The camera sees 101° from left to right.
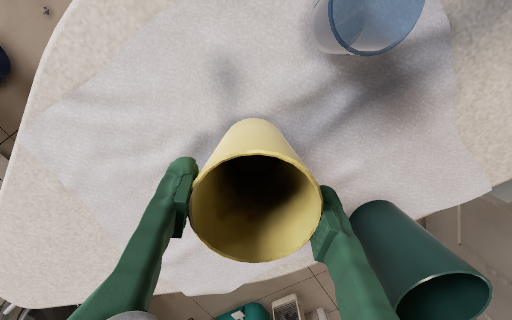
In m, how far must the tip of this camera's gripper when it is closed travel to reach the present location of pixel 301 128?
0.103

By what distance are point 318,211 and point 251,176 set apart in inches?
4.19

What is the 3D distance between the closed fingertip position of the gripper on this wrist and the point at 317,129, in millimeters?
110

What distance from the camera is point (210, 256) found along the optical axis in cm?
27.5

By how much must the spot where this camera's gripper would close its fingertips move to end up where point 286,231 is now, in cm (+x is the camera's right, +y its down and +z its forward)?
(2.1, 2.5, 0.2)

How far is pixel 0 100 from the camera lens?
102.5 cm

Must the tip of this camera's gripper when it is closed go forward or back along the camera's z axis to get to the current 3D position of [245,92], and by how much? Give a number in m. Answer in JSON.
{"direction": "forward", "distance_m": 0.062}

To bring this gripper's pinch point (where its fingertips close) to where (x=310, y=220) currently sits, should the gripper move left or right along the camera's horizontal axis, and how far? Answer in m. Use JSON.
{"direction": "right", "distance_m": 0.033}

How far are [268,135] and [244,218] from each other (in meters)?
0.065

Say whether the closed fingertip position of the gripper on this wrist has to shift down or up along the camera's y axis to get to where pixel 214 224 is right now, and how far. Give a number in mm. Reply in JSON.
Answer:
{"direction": "down", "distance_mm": 20}

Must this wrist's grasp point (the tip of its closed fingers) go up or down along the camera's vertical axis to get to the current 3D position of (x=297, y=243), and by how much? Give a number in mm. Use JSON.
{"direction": "down", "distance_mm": 28}

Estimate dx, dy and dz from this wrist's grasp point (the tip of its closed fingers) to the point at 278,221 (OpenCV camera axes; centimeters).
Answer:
(1.7, 2.2, 1.3)

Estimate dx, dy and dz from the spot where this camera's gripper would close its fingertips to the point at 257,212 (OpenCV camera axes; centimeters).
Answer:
(0.2, 2.0, 2.8)

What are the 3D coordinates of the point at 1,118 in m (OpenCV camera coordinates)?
(-1.272, -0.207, 1.058)

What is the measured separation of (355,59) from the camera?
7.35 inches

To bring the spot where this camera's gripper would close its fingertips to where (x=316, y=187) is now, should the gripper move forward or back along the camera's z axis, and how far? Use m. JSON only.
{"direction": "back", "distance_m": 0.028}

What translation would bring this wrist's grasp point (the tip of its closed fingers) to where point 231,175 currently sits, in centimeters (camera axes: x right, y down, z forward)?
(-2.1, -0.6, 6.1)

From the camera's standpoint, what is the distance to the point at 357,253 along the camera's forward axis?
92 mm

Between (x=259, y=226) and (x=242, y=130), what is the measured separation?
68mm

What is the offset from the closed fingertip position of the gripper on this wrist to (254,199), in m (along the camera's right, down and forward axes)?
(0.000, 0.012, 0.043)
